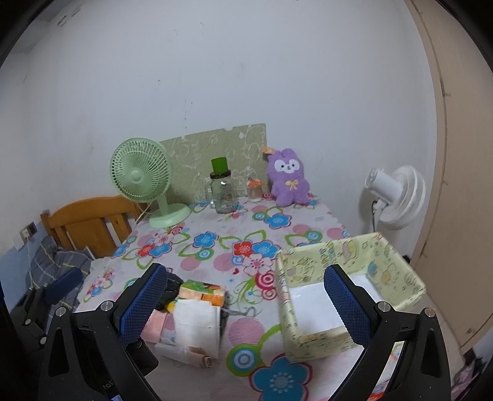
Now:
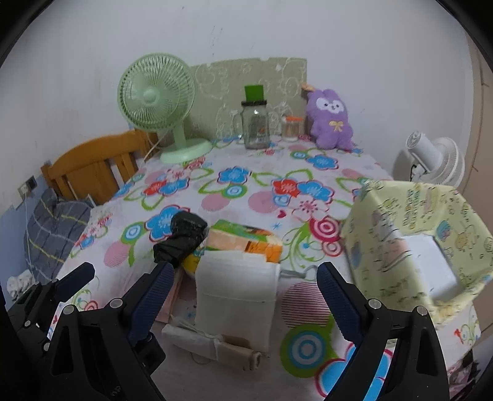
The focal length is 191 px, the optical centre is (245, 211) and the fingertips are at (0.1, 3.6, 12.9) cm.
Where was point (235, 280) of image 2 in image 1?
[193, 315]
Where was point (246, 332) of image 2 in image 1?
[202, 345]
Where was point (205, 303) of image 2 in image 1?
[178, 328]
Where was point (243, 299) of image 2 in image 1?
[198, 325]
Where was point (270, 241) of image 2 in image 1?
[215, 293]
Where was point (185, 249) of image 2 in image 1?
[168, 298]
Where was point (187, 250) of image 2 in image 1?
[169, 299]
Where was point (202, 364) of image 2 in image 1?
[179, 367]
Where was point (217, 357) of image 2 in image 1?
[187, 360]
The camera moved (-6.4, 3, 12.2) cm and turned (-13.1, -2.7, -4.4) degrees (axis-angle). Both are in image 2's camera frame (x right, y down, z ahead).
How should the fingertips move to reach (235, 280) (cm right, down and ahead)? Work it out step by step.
Same point in image 1: (193, 315)
Lens distortion: too large to triangulate
Estimated depth ≈ 15.2 cm
Right of the camera ≈ -0.8 cm
Down from the camera ≈ 5.8 cm
From the fingertips = (right, down, depth) − fingertips = (-0.8, 5.8, 15.2) − (0.1, 3.6, 12.9) = (-0.9, 2.2, 2.3) cm
Between the fingers? no
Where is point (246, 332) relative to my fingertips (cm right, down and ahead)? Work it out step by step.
Same point in image 1: (202, 345)
Lens distortion: too large to triangulate
Estimated depth ≈ 13.9 cm
Right of the camera ≈ 0.1 cm
Down from the camera ≈ 10.4 cm
From the fingertips = (right, down, depth) − fingertips = (0.1, 10.4, 13.9) − (0.1, 3.6, 12.9) = (0.0, 6.8, 1.0) cm
Between the fingers? no
